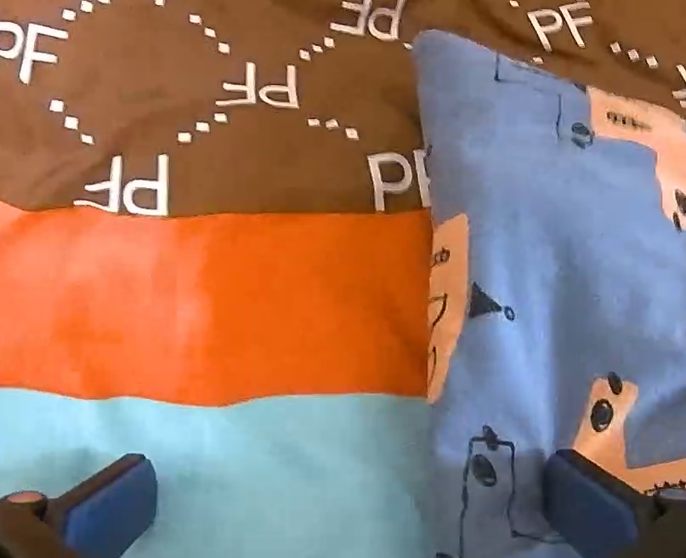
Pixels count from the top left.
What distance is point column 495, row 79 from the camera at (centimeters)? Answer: About 21.4 centimeters.
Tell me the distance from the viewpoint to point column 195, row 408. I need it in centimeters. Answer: The camera is 17.2 centimeters from point column 195, row 408.
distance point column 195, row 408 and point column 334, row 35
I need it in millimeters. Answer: That's roughly 187 millimeters.
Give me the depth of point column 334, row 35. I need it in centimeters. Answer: Somewhere near 27.8 centimeters.
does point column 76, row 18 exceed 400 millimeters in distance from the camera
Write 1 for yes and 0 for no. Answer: 0
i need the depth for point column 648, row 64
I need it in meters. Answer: It's roughly 0.265 meters from the lens.
